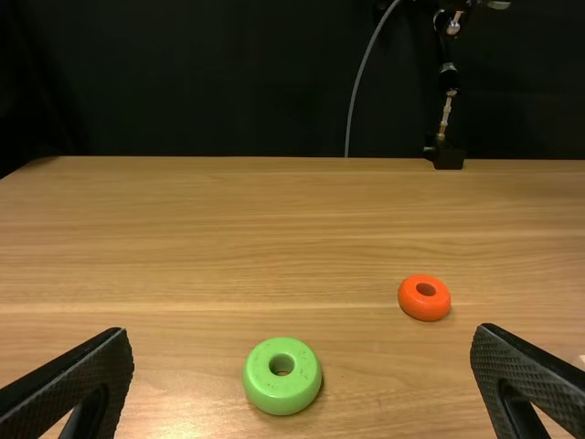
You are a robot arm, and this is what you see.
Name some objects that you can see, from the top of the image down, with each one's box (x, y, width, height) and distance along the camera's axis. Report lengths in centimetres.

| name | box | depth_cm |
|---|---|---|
| orange ring | [398, 275, 53, 46] | 29.3 |
| green ring | [243, 337, 79, 78] | 22.7 |

